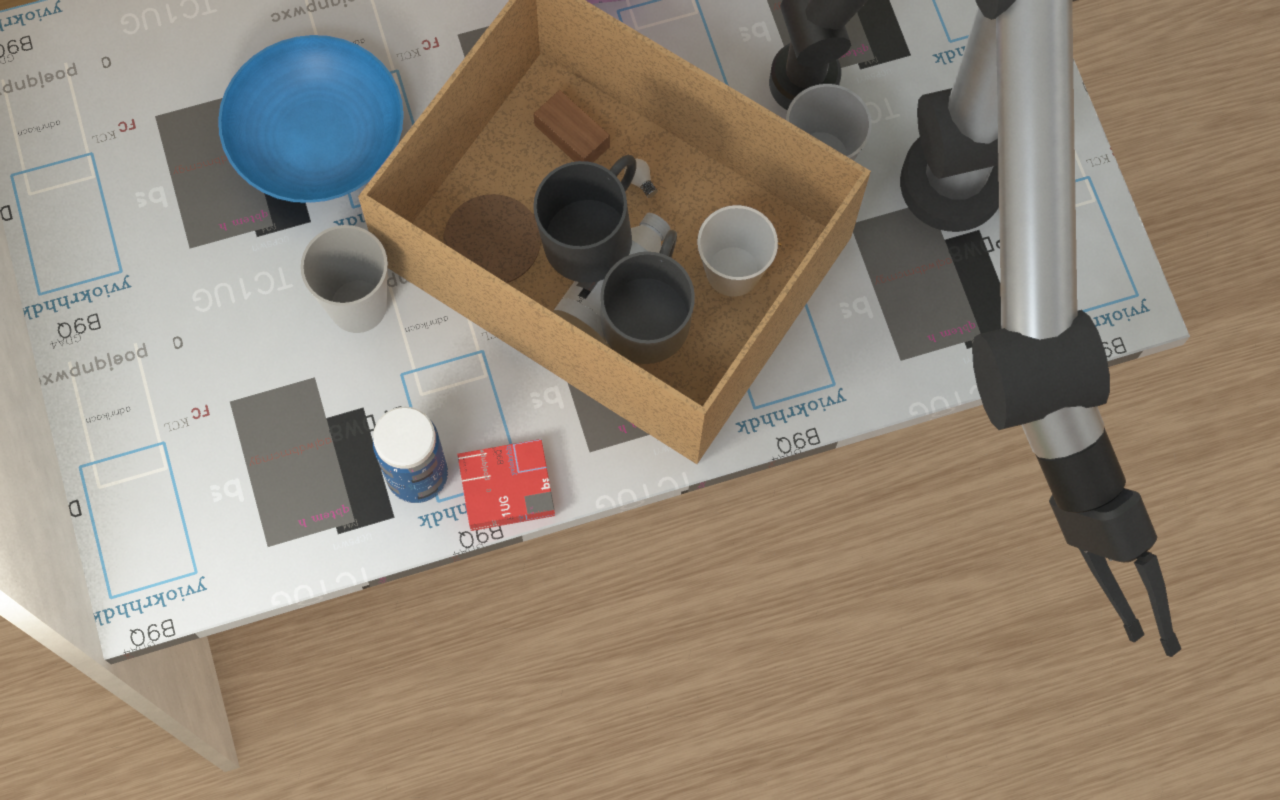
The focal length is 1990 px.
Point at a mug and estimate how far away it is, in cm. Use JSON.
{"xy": [647, 305], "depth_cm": 200.3}
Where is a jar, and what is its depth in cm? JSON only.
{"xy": [410, 454], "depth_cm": 188.7}
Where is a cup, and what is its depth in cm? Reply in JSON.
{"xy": [347, 276], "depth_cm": 207.1}
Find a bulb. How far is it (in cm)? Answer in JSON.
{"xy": [643, 178], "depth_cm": 210.0}
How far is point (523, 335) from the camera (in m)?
2.004
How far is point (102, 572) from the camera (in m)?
1.988
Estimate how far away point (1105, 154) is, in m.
2.143
